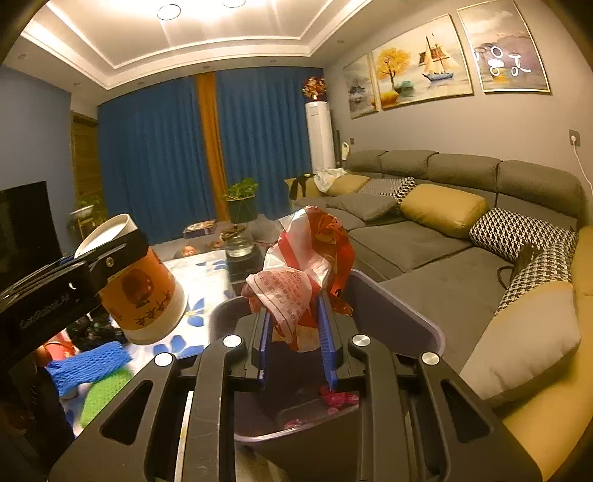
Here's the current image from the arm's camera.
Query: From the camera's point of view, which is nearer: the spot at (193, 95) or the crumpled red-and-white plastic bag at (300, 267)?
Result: The crumpled red-and-white plastic bag at (300, 267).
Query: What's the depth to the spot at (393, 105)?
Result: About 6.2 ft.
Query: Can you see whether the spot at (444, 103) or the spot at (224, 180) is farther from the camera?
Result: The spot at (224, 180).
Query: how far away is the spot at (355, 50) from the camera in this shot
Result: About 6.7 ft.
